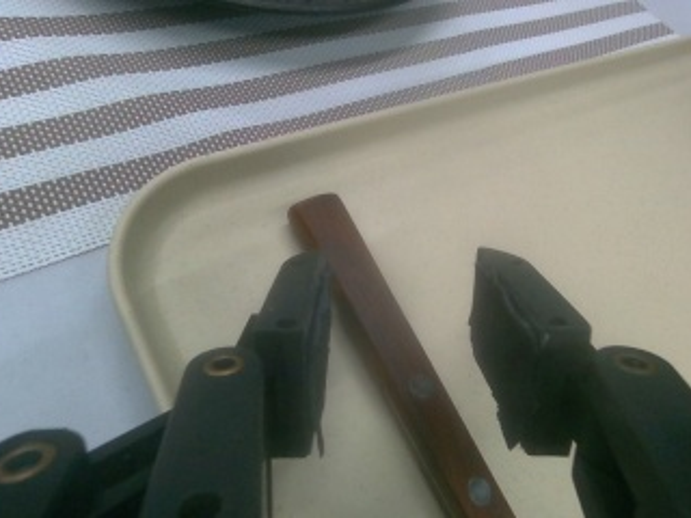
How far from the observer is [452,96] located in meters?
0.18

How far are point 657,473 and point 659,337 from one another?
13.2 cm

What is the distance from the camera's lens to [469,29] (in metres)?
0.23

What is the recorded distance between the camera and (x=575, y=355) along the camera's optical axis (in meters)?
0.07

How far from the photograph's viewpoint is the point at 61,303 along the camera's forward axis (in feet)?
0.39

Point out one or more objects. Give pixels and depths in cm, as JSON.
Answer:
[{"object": "handle", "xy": [381, 324], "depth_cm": 12.4}]

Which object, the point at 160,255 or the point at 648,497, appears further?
the point at 160,255

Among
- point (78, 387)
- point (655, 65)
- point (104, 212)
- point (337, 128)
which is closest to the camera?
point (78, 387)

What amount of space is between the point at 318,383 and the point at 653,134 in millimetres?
218

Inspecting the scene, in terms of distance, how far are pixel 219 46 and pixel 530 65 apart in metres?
0.15

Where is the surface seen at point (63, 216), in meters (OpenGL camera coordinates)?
(-0.077, 0.012, -0.130)

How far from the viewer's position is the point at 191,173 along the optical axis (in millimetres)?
133

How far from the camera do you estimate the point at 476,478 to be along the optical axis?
0.361 feet

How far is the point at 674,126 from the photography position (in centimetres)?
22.5

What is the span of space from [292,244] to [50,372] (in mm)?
68

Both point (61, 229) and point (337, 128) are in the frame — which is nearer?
point (61, 229)

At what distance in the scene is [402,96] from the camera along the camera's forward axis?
0.624 ft

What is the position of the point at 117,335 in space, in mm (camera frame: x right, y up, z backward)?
(-57, -19, -118)
